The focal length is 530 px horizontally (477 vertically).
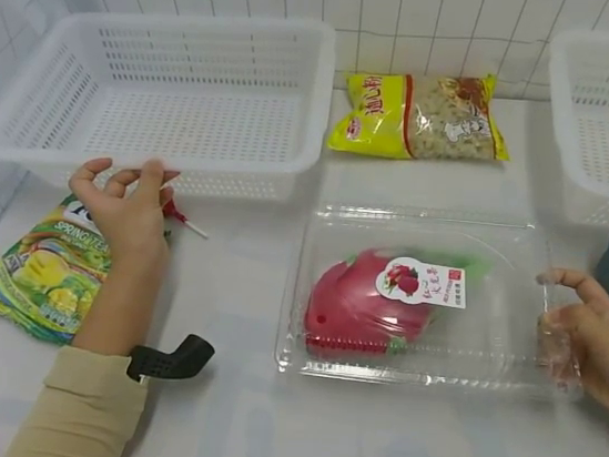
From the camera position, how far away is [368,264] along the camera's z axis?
434 mm

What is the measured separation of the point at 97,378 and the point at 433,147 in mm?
425

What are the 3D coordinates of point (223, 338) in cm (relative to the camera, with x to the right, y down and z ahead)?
(-7.5, 11.2, 49.7)

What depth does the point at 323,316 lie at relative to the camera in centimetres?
41.2

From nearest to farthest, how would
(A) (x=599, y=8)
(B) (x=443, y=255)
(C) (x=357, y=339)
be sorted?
(C) (x=357, y=339) < (B) (x=443, y=255) < (A) (x=599, y=8)

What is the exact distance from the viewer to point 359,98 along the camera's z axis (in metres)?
0.630

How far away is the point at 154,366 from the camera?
42.0 centimetres

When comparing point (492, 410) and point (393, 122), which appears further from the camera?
point (393, 122)

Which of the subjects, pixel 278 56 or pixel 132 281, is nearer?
pixel 132 281

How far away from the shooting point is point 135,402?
0.412 meters

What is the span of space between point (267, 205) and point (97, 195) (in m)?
0.185

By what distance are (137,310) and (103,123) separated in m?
0.328

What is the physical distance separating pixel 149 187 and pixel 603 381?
0.398 m

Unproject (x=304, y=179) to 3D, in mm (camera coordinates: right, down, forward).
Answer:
(0, -62, 597)

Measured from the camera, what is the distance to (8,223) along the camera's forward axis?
1.944ft

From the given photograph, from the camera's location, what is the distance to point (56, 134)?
24.32 inches

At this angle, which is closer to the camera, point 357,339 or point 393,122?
point 357,339

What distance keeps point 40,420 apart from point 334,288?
9.25 inches

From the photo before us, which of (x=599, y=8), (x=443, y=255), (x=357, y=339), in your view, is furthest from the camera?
(x=599, y=8)

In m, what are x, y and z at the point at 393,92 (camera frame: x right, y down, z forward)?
(0.104, -0.176, 0.611)

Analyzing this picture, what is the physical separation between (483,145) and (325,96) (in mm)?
189

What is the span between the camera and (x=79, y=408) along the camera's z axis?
0.385 m

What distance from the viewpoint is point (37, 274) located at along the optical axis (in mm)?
510
